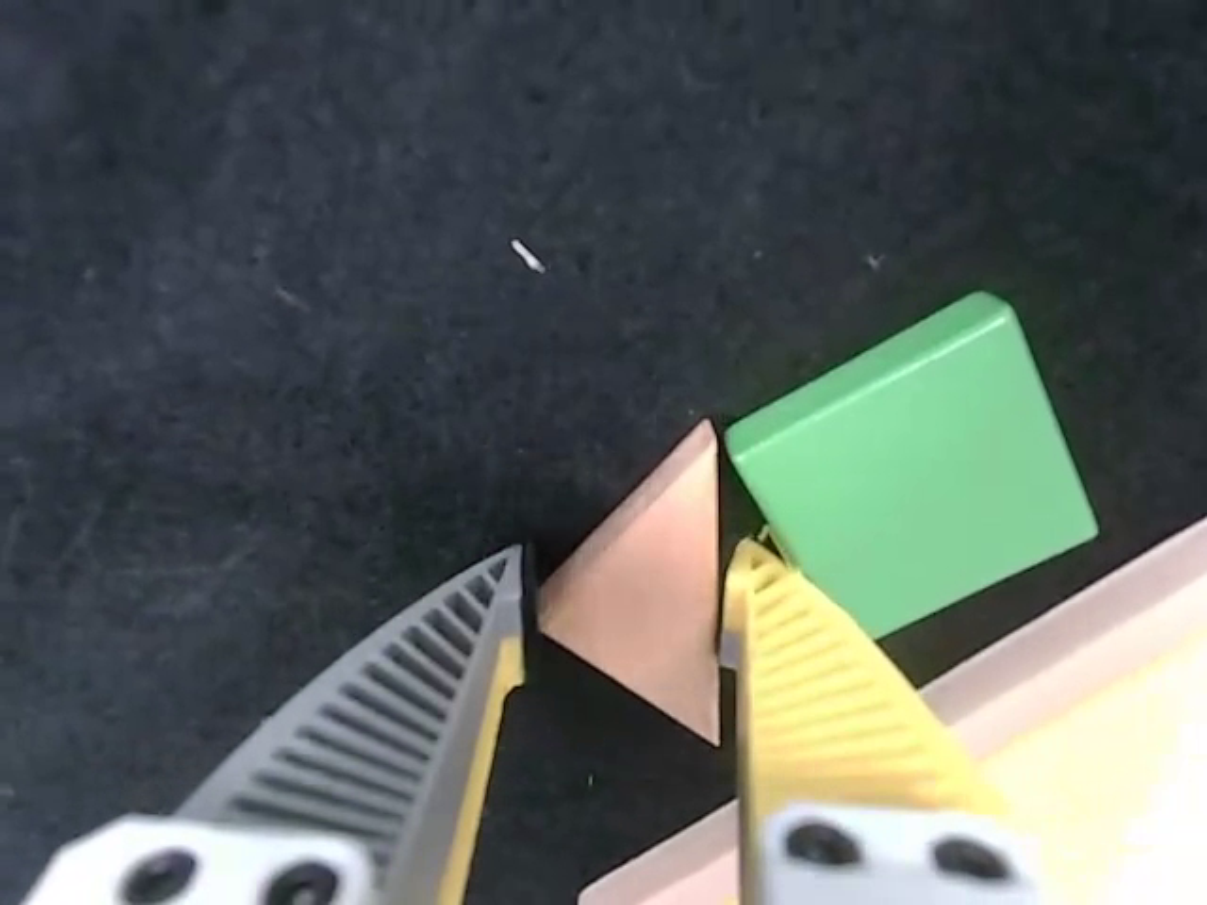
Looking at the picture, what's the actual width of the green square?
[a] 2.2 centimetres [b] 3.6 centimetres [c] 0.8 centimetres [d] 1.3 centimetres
b
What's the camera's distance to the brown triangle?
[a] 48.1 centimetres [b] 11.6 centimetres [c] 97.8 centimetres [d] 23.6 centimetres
b
